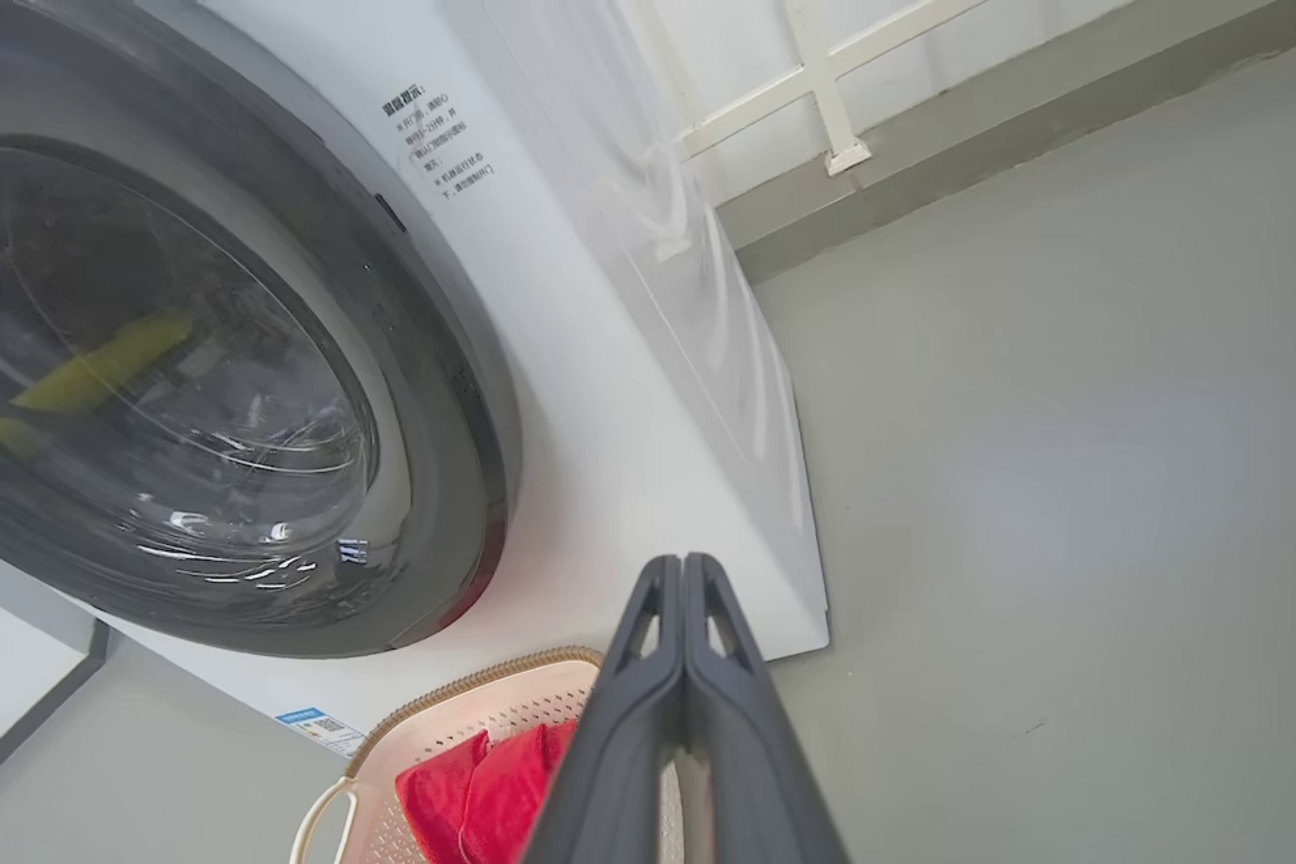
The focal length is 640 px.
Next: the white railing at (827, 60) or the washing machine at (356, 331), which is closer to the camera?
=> washing machine
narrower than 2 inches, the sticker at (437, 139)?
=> Yes.
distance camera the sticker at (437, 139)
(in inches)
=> 11.0
